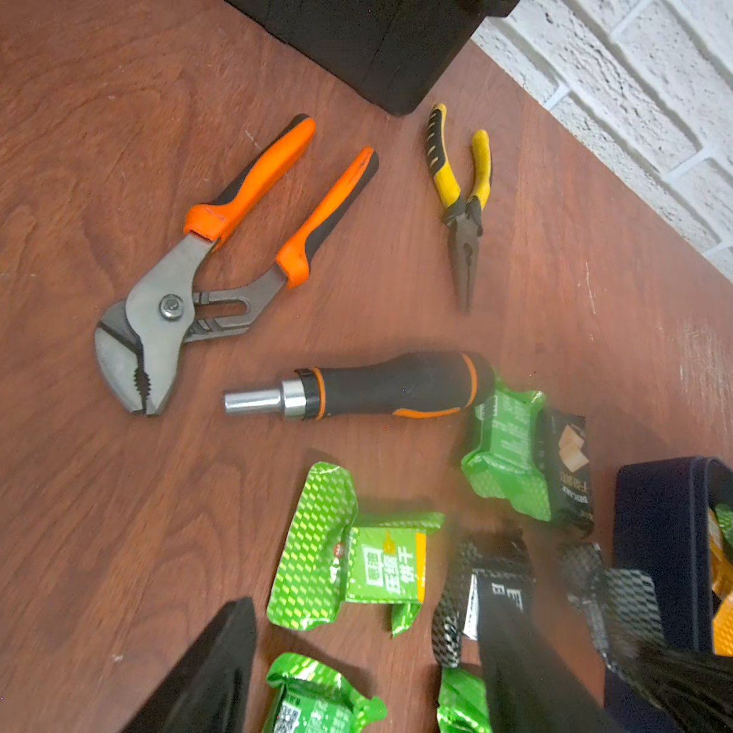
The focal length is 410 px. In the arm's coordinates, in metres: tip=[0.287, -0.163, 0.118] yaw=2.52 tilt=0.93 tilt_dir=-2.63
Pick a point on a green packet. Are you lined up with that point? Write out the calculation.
Green packet: at (352, 558)
Going straight down, the gripper lands at: (252, 574)
Error right in the image ≈ 0.040 m
Error up in the image ≈ 0.006 m
Image right, in the arm's axes = (cos(yaw), sin(yaw)) = (cos(2.52), sin(2.52)) = (-0.813, 0.582)
Image up, in the arm's axes = (-sin(yaw), cos(yaw)) = (-0.582, -0.813)
Move = error right * image right + error up * image up = 0.040 * (-0.813, 0.582) + 0.006 * (-0.582, -0.813) = (-0.036, 0.018) m
New position = tip + move = (0.287, -0.163) + (-0.036, 0.018) = (0.251, -0.145) m
Distance to move = sqrt((-0.036)^2 + 0.018^2) = 0.040 m
Lined up (within 0.02 m)? 0.040 >= 0.02, so no
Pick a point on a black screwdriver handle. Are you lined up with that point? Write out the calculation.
Black screwdriver handle: at (430, 383)
Going straight down, the gripper lands at: (252, 574)
Error right in the image ≈ 0.078 m
Error up in the image ≈ 0.087 m
Image right, in the arm's axes = (cos(yaw), sin(yaw)) = (cos(2.52), sin(2.52)) = (-0.813, 0.582)
Image up, in the arm's axes = (-sin(yaw), cos(yaw)) = (-0.582, -0.813)
Move = error right * image right + error up * image up = 0.078 * (-0.813, 0.582) + 0.087 * (-0.582, -0.813) = (-0.114, -0.025) m
New position = tip + move = (0.287, -0.163) + (-0.114, -0.025) = (0.173, -0.188) m
Distance to move = sqrt((-0.114)^2 + (-0.025)^2) = 0.117 m
Lined up (within 0.02 m)? 0.117 >= 0.02, so no
